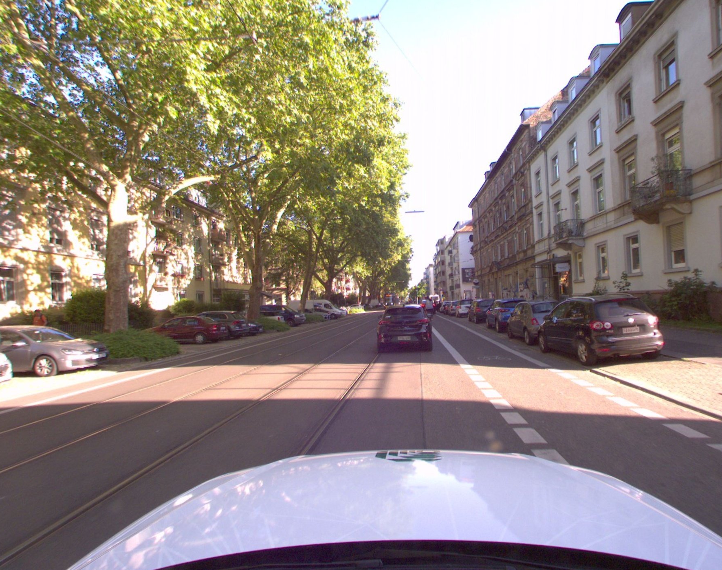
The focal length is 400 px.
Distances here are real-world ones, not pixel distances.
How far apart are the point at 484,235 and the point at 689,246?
38016mm

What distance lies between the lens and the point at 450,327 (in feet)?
72.0

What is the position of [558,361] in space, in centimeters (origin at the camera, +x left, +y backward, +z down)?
(-506, -949, 192)

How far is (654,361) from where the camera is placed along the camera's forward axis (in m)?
8.05

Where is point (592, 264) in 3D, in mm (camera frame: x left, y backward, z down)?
(-13138, -21043, -1174)

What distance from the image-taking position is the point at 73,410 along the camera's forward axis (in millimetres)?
7045

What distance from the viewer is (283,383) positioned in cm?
806

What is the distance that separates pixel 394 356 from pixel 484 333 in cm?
839

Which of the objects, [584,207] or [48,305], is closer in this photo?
[584,207]

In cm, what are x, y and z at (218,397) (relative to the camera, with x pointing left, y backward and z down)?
(243, -713, 194)

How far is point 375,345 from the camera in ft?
46.2

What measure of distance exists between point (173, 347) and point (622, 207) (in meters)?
20.8

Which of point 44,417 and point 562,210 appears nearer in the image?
point 44,417

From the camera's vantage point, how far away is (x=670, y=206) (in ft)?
43.4

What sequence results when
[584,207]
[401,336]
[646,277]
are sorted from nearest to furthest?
[401,336] < [646,277] < [584,207]

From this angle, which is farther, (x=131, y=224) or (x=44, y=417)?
(x=131, y=224)

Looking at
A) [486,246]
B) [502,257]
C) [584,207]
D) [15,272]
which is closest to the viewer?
[584,207]

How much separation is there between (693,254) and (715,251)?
102cm

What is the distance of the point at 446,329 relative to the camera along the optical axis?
20577 millimetres

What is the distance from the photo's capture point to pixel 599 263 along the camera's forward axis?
20334 mm

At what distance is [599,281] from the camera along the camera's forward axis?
20.0 meters

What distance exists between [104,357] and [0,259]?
1555cm

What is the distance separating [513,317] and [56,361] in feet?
48.3
